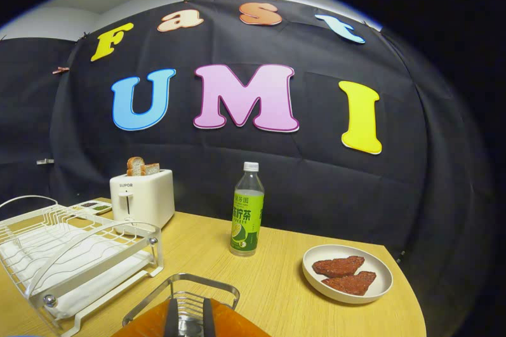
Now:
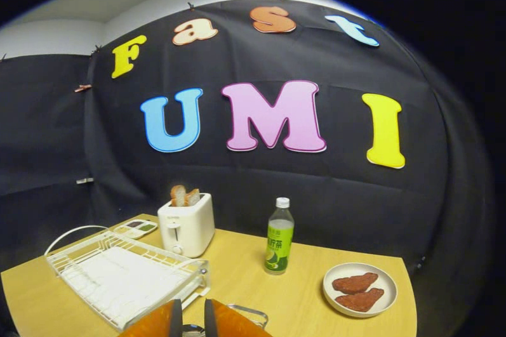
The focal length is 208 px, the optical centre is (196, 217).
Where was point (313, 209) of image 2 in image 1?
[284, 192]
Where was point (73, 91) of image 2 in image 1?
[51, 72]
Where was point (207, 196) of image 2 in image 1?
[167, 171]
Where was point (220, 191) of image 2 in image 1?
[183, 171]
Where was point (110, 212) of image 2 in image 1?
[67, 195]
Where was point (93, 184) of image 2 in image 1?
[53, 166]
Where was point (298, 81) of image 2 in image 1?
[273, 65]
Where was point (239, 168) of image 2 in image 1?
[204, 147]
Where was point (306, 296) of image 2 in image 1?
[284, 280]
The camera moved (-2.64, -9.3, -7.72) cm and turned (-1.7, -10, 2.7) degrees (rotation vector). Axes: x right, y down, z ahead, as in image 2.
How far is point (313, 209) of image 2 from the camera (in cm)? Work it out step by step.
Same point in image 1: (284, 192)
Lens distortion: too large to triangulate
Depth by eye ≈ 63.8 cm
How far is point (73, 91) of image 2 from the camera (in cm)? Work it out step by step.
Same point in image 1: (51, 72)
Lens distortion: too large to triangulate
Depth by eye ≈ 91.2 cm
